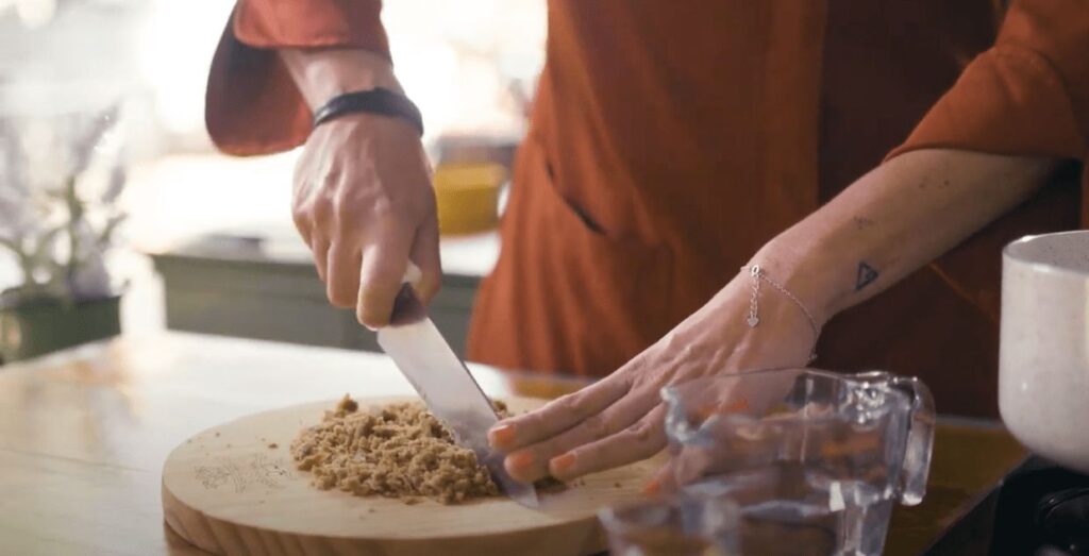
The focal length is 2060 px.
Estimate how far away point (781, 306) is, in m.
1.225
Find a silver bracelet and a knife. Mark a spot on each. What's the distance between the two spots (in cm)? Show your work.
Silver bracelet: pixel (788, 295), depth: about 122.6 cm
Knife: pixel (446, 385), depth: about 126.8 cm
Difference across the image: about 21.4 cm
Depth difference = 126.8 - 122.6 = 4.2 cm
Distance = sqrt(difference across the image^2 + depth difference^2) = sqrt(21.4^2 + 4.2^2) = 21.8 cm
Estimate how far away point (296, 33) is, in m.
1.477
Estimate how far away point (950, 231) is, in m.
1.276
